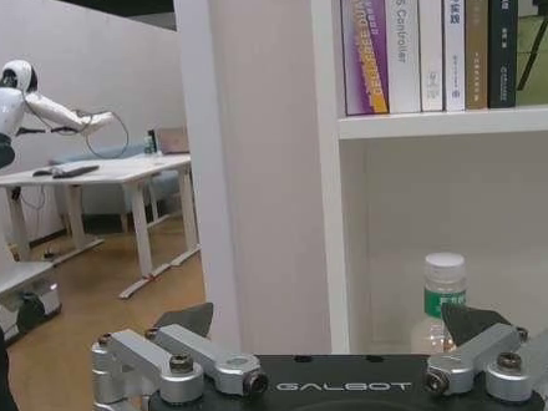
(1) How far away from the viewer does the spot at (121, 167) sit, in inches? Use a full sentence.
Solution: The spot at (121, 167) sits 136.2 inches from the camera.
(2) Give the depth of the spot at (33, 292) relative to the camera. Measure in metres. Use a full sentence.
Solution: The z-distance from the camera to the spot at (33, 292) is 2.630 metres.
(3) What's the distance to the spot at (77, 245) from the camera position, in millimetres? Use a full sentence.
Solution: The spot at (77, 245) sits 3929 millimetres from the camera.
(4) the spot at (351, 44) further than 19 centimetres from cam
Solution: Yes.
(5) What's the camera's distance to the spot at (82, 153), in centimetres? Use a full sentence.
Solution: In this image, the depth of the spot at (82, 153) is roughly 440.6 centimetres.
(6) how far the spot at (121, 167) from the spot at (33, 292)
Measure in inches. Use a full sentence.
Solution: The vector from the spot at (121, 167) to the spot at (33, 292) has a length of 43.9 inches.
